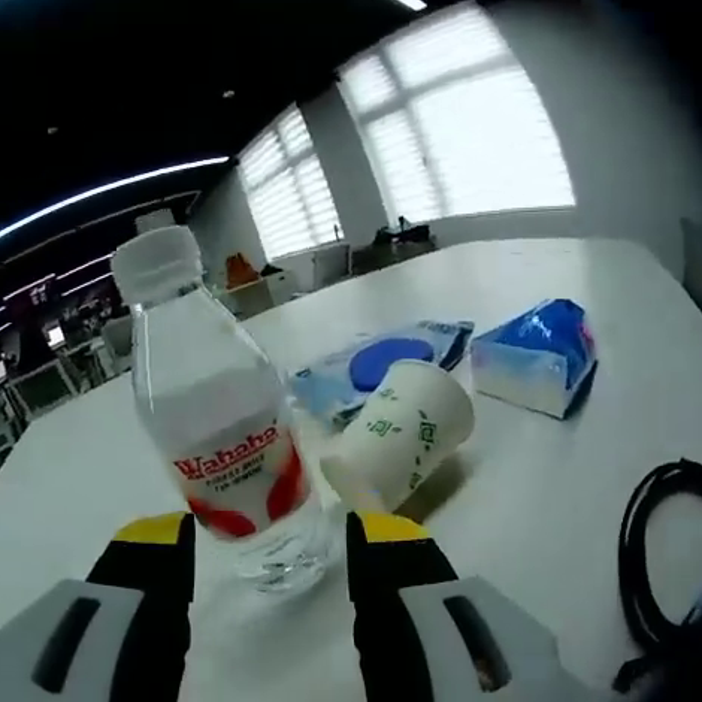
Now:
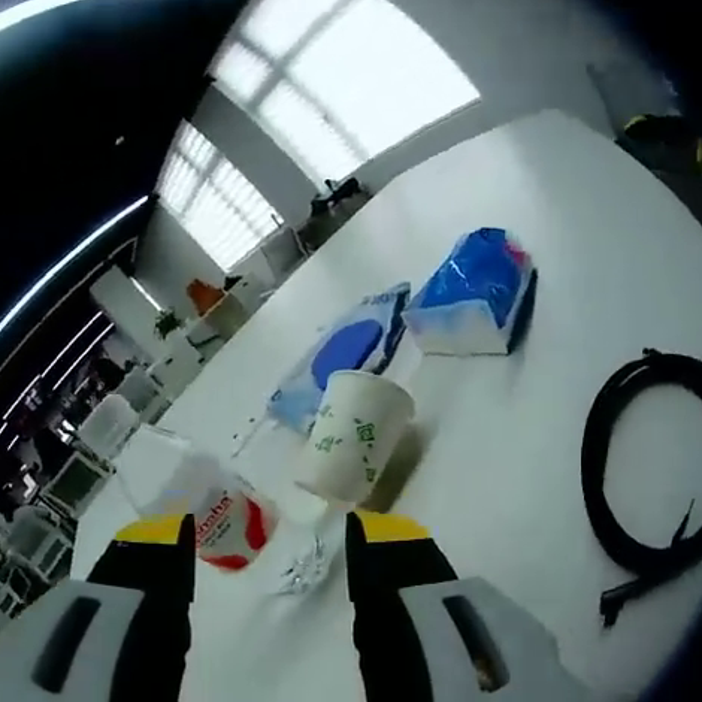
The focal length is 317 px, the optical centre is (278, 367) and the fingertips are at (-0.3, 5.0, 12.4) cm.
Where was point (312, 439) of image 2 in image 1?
[361, 419]
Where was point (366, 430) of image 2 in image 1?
[428, 430]
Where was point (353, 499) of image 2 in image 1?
[392, 500]
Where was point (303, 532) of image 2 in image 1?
[319, 521]
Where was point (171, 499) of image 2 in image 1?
[188, 406]
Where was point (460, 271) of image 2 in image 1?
[542, 324]
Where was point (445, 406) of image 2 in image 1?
[493, 445]
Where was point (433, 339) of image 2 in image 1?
[494, 379]
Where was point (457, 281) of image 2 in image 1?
[537, 332]
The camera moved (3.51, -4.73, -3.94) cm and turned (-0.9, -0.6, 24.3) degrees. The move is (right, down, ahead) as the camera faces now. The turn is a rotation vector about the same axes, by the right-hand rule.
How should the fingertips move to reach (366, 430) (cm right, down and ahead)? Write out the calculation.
Same point in image 1: (428, 430)
Lens distortion: too large to triangulate
Depth by eye ~ 20.1 cm
Right of the camera ~ 5.8 cm
Down from the camera ~ 4.2 cm
From the fingertips = (right, down, depth) - fingertips = (5.8, 4.2, 20.1) - (-0.3, 5.0, 12.4) = (6.1, -0.8, 7.7) cm
Between the fingers? no
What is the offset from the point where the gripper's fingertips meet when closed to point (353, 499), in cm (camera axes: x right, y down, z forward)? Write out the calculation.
Same point in image 1: (392, 500)
Lens distortion: too large to triangulate
Depth by eye ~ 19.3 cm
Right of the camera ~ 4.9 cm
Down from the camera ~ 8.8 cm
From the fingertips = (right, down, depth) - fingertips = (4.9, 8.8, 19.3) - (-0.3, 5.0, 12.4) = (5.2, 3.8, 6.9) cm
Between the fingers? no
